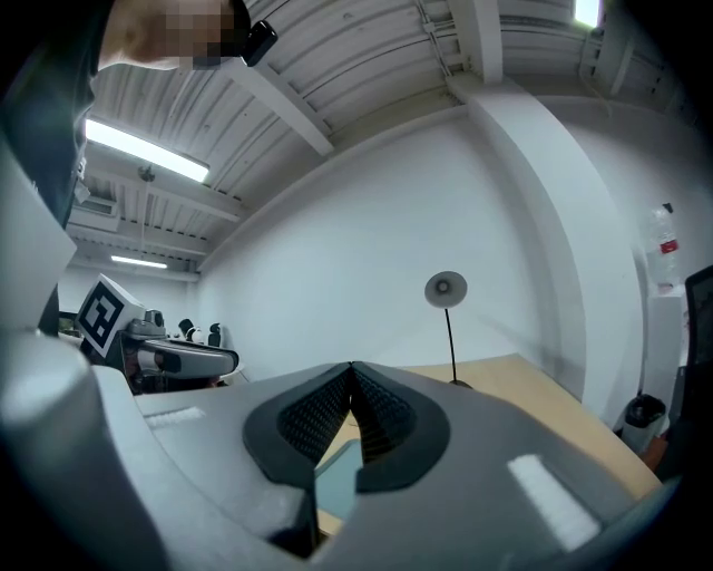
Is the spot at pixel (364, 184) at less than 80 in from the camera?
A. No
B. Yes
B
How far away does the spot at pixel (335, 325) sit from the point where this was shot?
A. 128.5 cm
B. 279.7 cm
A
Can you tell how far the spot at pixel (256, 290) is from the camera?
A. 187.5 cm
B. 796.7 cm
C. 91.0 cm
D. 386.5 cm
A
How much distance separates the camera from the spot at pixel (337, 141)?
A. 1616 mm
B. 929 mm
A
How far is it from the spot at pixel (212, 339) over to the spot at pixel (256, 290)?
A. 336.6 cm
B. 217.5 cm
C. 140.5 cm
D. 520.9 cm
C
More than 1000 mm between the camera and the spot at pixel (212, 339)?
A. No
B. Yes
B
